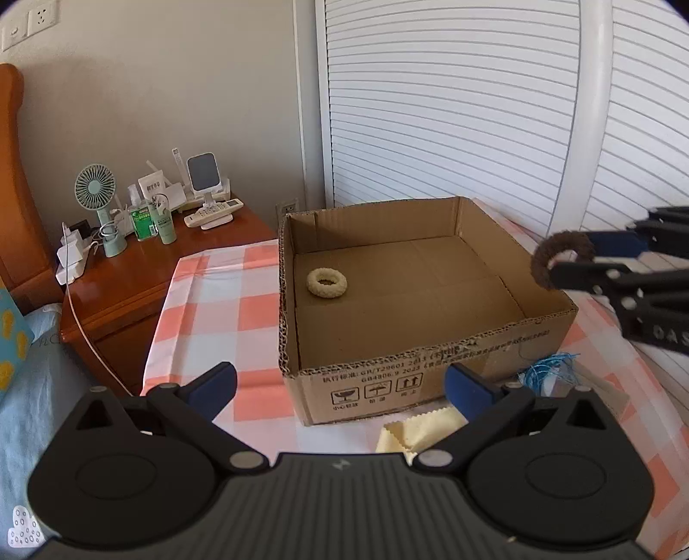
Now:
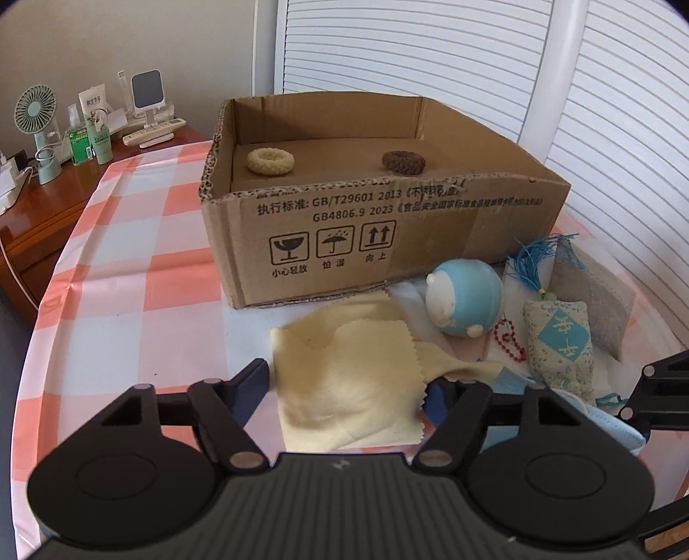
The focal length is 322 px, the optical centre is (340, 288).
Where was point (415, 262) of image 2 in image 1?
[440, 390]
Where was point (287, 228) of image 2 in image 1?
[343, 386]
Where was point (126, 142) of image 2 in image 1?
[188, 224]
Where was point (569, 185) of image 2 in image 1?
[576, 311]
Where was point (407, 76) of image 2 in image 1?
[447, 154]
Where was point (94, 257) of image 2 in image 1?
[183, 367]
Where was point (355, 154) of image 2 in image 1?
[399, 264]
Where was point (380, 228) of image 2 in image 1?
[411, 378]
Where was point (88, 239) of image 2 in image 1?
[175, 350]
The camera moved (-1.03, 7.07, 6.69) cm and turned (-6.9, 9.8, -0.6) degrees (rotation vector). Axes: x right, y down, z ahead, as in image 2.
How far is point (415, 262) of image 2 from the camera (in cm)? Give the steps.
Match in image 1: (440, 390)
Lens distortion: too large to triangulate
Depth by eye ≈ 20.0 cm
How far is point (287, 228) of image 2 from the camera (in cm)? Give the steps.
Match in image 1: (343, 386)
Lens distortion: small
Without the rotation = (343, 386) rotated by (6.9, -9.8, 0.6) degrees = (287, 346)
Disparity in y = 346 − 228 = 118 px
Pixels from centre = 346 − 288 = 58 px
Depth = (focal length × move down − pixels from centre × move ahead) / disparity = (322 × 7.07 − 58 × 6.69) / 118 = (2276.54 − 388.02) / 118 = 1888.52 / 118 = 16.0 cm
